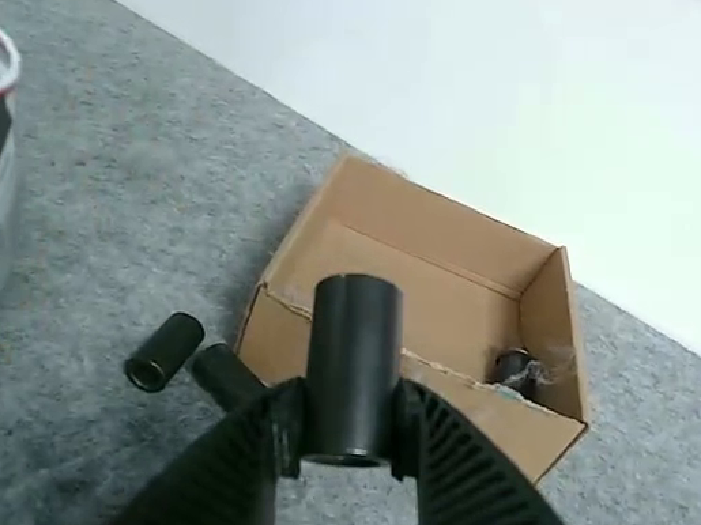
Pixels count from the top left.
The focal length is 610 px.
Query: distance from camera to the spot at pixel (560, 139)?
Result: 43.3 centimetres
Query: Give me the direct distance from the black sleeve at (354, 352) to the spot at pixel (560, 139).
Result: 35.4 centimetres
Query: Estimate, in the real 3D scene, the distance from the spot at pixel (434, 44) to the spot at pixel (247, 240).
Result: 21.3 centimetres
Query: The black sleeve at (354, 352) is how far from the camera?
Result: 12.9 centimetres
